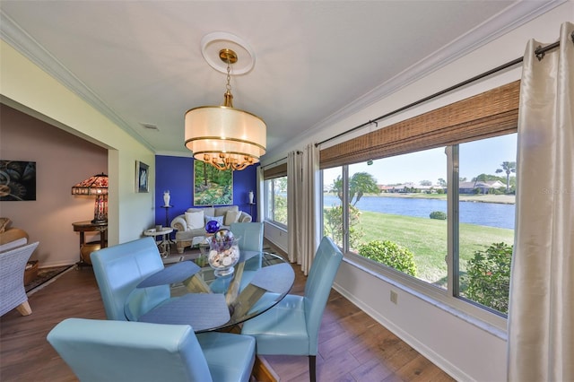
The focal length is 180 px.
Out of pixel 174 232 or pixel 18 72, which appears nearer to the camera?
pixel 18 72

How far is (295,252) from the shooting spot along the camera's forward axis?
3420 mm

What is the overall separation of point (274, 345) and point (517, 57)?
2.28 m

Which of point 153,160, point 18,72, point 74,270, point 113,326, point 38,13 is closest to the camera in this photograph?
point 113,326

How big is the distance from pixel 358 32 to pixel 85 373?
6.59 ft

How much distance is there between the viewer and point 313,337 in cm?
121

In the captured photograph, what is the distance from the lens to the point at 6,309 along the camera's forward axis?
1.74 metres

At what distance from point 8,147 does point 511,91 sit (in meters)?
5.81

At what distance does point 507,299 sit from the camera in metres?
1.22

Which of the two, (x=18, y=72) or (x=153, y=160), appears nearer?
(x=18, y=72)

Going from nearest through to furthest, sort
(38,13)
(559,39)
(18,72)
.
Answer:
(559,39), (38,13), (18,72)

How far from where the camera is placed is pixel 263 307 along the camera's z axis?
117 centimetres

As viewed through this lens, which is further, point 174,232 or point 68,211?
point 174,232

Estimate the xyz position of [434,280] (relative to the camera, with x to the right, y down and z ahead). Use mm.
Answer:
(1274, 771, 1597)

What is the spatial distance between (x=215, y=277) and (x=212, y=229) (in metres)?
0.41

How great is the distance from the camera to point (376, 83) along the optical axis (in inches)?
67.8

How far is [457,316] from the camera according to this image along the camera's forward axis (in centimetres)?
134

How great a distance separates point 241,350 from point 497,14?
2.39 meters

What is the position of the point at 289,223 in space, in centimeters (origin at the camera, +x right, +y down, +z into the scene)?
(4, 63, 354)

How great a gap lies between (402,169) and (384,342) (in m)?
1.62

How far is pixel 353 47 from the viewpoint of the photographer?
1286 millimetres

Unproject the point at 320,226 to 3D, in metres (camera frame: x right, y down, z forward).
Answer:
(0.53, 0.56, 2.92)

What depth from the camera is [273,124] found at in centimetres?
276
